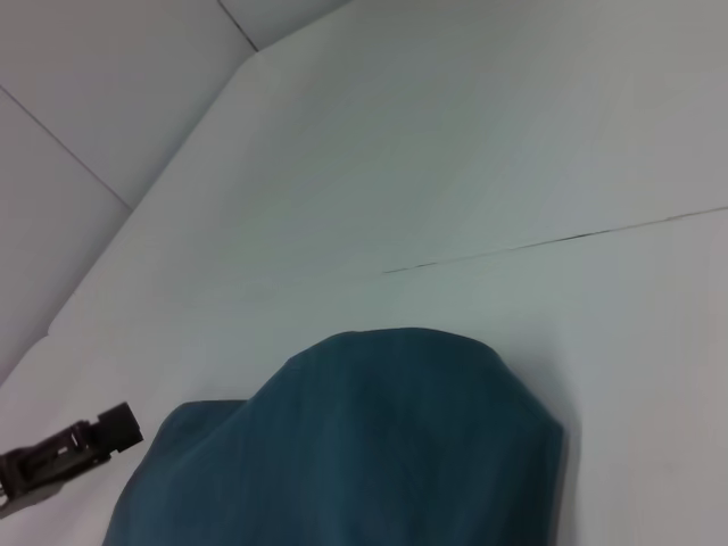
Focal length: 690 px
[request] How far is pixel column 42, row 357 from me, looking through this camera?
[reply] That's 81.0 centimetres.
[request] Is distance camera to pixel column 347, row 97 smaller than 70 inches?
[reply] Yes.
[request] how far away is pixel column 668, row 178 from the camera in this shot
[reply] 40.3 centimetres or so.
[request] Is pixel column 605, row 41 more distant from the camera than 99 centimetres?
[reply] No.
